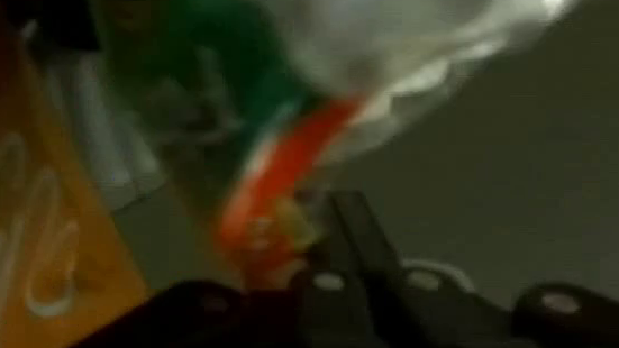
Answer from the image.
<question>Which is closest to the camera between pixel (x=429, y=170) and pixel (x=269, y=271)?</question>
<answer>pixel (x=269, y=271)</answer>
<question>Which is closest to the camera between pixel (x=473, y=106) and pixel (x=20, y=238)?</question>
<answer>pixel (x=20, y=238)</answer>
<question>Which is closest to the camera between pixel (x=221, y=292) and pixel (x=14, y=177)?</question>
<answer>pixel (x=221, y=292)</answer>
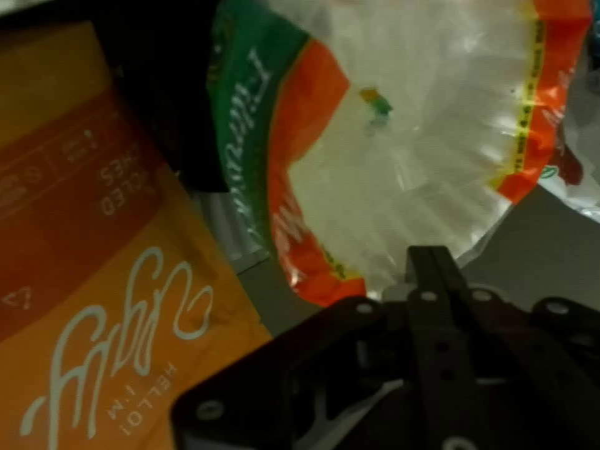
<question>Which is closest to the camera between pixel (x=18, y=326) and pixel (x=195, y=247)?</question>
<answer>pixel (x=18, y=326)</answer>
<question>Which is closest to the camera between pixel (x=559, y=257) and pixel (x=437, y=252)?</question>
<answer>pixel (x=437, y=252)</answer>
<question>Which is closest to the camera between pixel (x=561, y=133) and pixel (x=75, y=335)?</question>
<answer>pixel (x=75, y=335)</answer>
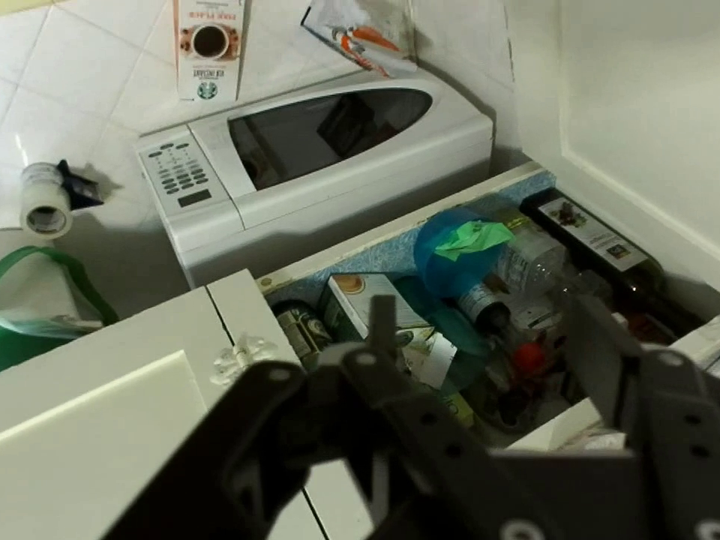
<question>Which is closest to the camera between pixel (x=695, y=451) and pixel (x=307, y=340)?</question>
<answer>pixel (x=695, y=451)</answer>
<question>Which is closest to the camera between pixel (x=5, y=190) and pixel (x=151, y=394)?</question>
<answer>pixel (x=151, y=394)</answer>
<question>Which is closest to the camera between pixel (x=143, y=195) and pixel (x=9, y=256)?</question>
<answer>pixel (x=9, y=256)</answer>
